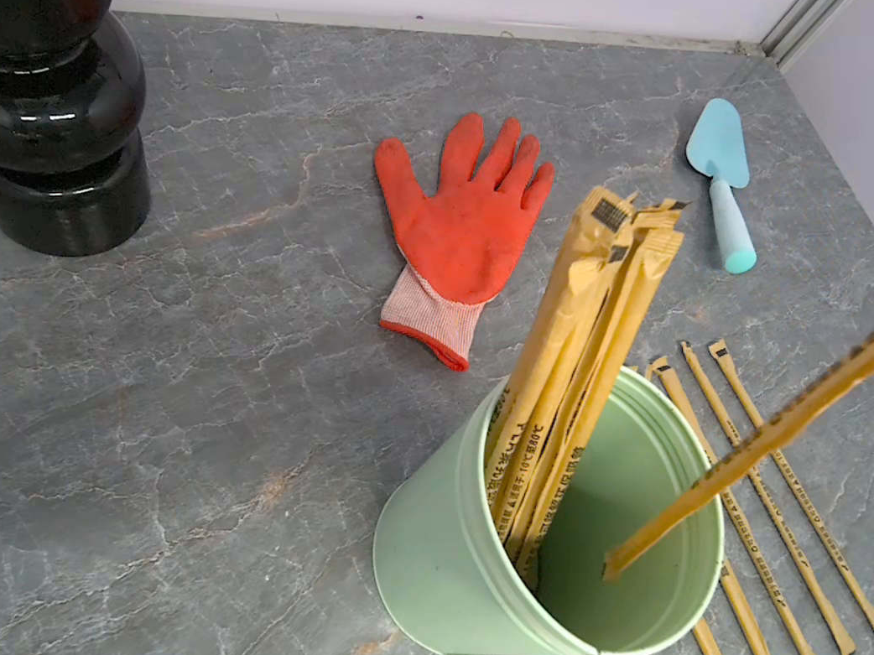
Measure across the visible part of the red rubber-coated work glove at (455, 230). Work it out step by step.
Physical span ≈ 11.0 cm
Edges: (383, 197), (518, 260)
Apparent span = √((518 − 383)² + (260 − 197)²) = 149 px
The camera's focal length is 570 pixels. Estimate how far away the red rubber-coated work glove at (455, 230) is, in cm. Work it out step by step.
Distance = focal length × physical span ÷ apparent span = 570 × 11.0 ÷ 149 = 42.1 cm
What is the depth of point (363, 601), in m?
0.318
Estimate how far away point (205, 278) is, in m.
0.363
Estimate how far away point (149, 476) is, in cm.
31.0
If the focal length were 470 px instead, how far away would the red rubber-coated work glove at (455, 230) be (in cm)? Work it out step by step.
Distance = focal length × physical span ÷ apparent span = 470 × 11.0 ÷ 149 = 34.7 cm
